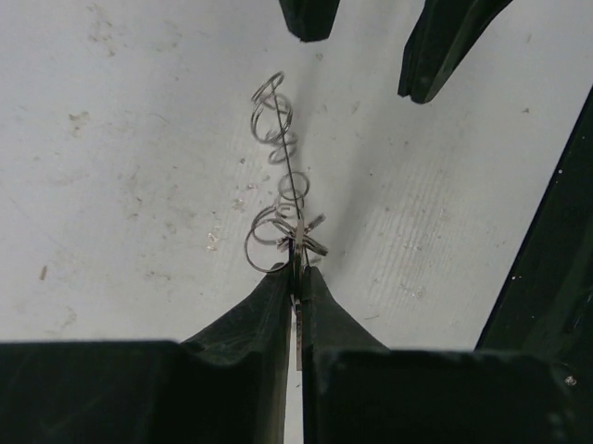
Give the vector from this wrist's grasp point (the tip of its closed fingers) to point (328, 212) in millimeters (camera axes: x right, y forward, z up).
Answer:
(24, 156, 26)

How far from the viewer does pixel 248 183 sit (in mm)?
306

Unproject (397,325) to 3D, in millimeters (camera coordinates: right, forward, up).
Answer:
(80, 315, -82)

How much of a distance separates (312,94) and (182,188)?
12.1 centimetres

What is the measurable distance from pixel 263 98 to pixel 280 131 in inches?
1.06

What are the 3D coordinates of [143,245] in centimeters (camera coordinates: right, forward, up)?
(-12.0, 31.8, -1.9)

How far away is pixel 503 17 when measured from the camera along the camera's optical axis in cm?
28.0

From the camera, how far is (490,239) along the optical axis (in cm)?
30.1

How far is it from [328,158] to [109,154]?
166 mm

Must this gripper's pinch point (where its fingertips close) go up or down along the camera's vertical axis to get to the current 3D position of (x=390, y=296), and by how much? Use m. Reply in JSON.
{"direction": "down", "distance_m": 0.040}

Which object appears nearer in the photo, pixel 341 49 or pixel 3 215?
pixel 341 49

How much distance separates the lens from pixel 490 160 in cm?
29.3

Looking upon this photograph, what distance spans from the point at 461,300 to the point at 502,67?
0.18 metres

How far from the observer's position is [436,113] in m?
0.29

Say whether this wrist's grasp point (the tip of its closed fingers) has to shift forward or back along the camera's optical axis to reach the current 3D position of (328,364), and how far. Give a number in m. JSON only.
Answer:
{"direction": "back", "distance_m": 0.117}

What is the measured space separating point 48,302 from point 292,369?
1.166 ft

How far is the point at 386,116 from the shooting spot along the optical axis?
293 millimetres

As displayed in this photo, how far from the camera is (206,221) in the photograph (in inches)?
12.30

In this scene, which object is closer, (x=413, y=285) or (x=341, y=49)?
(x=341, y=49)

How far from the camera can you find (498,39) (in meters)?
0.28

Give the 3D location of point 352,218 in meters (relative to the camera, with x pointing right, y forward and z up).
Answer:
(0.043, 0.305, 0.002)

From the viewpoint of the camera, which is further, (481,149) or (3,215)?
(3,215)

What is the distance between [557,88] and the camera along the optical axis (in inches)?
11.17

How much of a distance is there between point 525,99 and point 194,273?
0.28 m

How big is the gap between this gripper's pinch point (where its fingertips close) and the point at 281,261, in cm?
16.4
